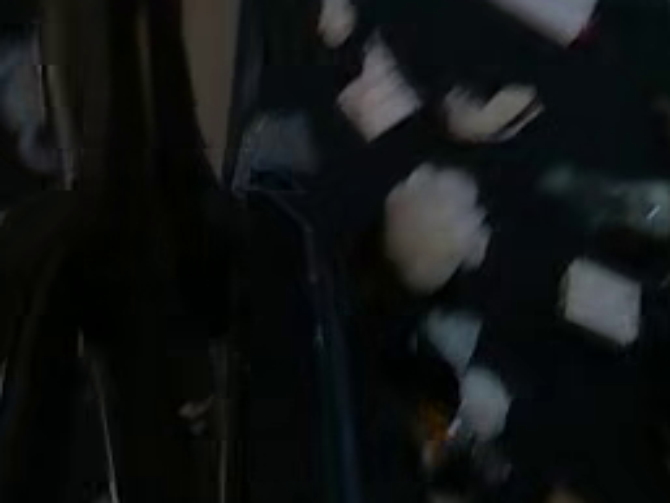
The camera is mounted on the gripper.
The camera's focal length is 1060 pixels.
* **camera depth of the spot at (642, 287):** 102.4cm
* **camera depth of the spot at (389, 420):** 7.6cm
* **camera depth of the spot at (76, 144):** 8.5cm
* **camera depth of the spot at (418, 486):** 7.3cm
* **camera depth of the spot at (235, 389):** 7.5cm
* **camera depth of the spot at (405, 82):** 104.5cm
